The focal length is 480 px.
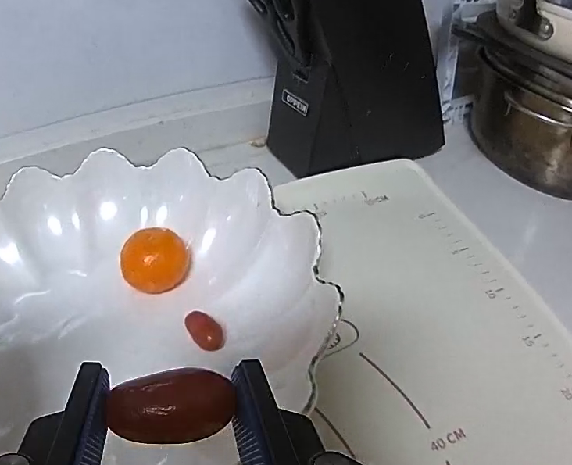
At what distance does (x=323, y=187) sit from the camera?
433 millimetres

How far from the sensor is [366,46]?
14.73 inches

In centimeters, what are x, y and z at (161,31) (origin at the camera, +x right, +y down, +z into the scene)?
(-10.8, -18.9, 41.1)

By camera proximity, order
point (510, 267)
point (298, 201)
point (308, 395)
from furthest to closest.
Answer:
point (298, 201) → point (510, 267) → point (308, 395)

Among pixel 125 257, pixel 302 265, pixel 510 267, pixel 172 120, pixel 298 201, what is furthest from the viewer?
pixel 172 120

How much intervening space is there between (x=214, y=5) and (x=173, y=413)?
16.02 inches

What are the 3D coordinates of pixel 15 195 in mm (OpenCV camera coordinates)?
(-200, -29, 319)

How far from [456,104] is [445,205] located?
0.181m

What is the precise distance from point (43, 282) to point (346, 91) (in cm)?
28.7

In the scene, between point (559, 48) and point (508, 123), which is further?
point (508, 123)

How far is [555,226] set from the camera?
415mm

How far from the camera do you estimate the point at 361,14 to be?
0.354 meters

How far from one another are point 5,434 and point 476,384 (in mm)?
288

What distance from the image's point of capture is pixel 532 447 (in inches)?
9.68

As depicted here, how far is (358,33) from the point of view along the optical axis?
0.364m

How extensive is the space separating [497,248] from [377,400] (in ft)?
0.607

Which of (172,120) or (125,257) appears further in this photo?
(172,120)

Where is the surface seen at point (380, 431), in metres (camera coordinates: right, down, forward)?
(0.058, 0.111, 0.257)

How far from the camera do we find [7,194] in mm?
316

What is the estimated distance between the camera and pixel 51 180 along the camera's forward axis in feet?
1.089

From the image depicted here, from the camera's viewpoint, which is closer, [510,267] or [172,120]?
[510,267]

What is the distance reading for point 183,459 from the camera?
0.225 meters

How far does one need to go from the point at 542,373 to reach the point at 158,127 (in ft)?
1.297
